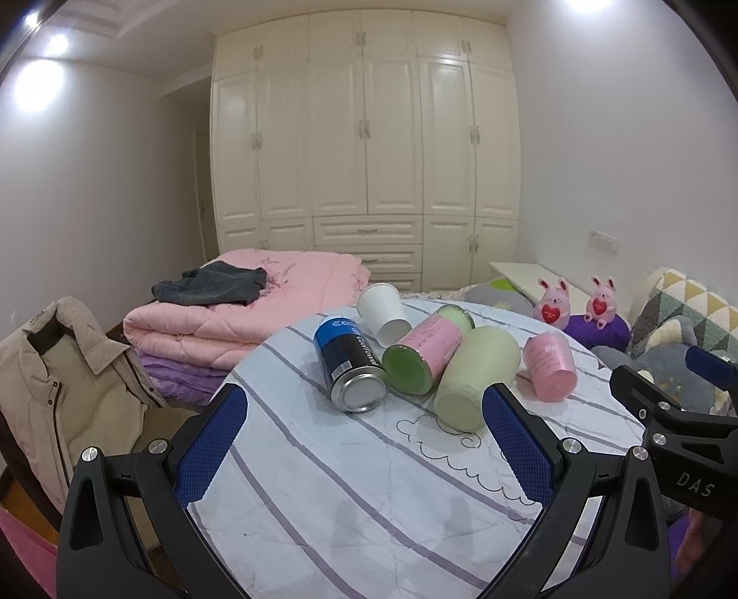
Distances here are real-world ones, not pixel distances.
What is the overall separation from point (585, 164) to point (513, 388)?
1514 millimetres

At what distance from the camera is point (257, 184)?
188.5cm

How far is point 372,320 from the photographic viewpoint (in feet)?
1.33

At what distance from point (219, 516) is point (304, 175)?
6.673 feet

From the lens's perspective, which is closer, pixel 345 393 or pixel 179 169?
pixel 345 393

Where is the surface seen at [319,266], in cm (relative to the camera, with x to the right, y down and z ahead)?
(-21.3, -17.9, 138.2)

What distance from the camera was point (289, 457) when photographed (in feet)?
0.75

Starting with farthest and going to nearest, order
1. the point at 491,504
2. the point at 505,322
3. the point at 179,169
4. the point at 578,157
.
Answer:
1. the point at 179,169
2. the point at 578,157
3. the point at 505,322
4. the point at 491,504

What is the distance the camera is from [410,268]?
2.10 m

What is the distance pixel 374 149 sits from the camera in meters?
1.77

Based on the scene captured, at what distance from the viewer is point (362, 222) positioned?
1.98 meters

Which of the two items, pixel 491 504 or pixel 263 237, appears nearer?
pixel 491 504

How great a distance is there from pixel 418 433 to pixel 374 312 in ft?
0.64

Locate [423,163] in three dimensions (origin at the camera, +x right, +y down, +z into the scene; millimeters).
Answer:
(427, -975, 1801)

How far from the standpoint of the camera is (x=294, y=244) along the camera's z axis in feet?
6.75

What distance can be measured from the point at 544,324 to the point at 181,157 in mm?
3772

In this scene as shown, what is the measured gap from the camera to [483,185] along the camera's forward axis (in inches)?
72.26

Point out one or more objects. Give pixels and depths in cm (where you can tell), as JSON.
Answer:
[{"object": "pink-labelled green jar", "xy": [427, 348], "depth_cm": 29.7}, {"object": "striped cloth", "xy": [351, 498], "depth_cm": 18.9}, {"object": "beige jacket", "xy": [60, 383]}, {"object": "pale green cup", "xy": [475, 376], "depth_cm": 24.4}, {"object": "pink cup", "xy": [551, 371], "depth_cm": 25.8}, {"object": "white paper cup", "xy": [384, 313], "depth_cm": 39.8}]
